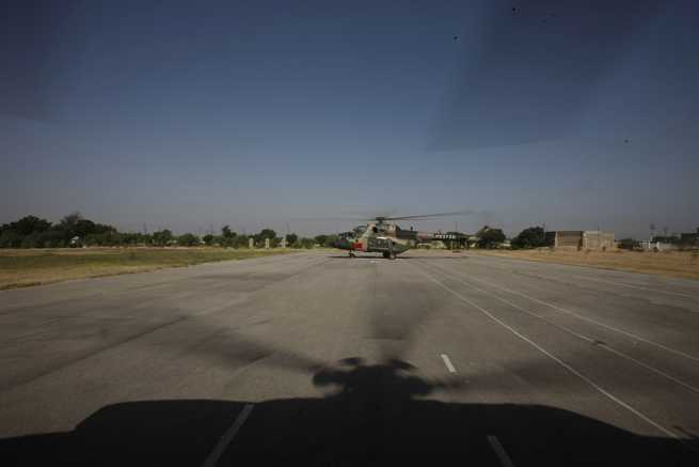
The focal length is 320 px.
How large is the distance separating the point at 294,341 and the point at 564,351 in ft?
18.7

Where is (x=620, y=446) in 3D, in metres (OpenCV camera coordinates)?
(2.97, 2.32, 3.54)

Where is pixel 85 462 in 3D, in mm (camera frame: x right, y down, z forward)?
(-2589, 2243, 3176)

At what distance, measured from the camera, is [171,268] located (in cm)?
2498

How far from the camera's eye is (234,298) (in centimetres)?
1229

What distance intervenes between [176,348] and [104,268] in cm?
2202

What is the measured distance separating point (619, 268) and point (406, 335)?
29.4 metres

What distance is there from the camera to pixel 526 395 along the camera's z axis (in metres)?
4.69

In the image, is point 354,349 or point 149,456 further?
point 354,349

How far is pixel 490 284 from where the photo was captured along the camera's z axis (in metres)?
16.7

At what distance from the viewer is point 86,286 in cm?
1473

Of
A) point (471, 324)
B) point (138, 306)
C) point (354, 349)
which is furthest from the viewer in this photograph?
point (138, 306)

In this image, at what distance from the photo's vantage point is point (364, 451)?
338 centimetres

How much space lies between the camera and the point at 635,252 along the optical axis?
55.0 meters

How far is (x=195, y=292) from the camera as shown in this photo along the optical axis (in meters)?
13.6

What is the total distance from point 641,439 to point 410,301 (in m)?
8.39

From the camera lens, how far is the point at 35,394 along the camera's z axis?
4.55 meters

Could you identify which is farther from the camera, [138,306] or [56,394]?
[138,306]

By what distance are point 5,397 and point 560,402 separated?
772 cm

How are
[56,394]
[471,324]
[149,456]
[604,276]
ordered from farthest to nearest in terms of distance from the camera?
1. [604,276]
2. [471,324]
3. [56,394]
4. [149,456]

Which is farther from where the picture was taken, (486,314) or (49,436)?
(486,314)

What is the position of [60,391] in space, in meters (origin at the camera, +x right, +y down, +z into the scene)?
(-4.17, 2.27, 4.66)

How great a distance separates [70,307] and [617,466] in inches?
536
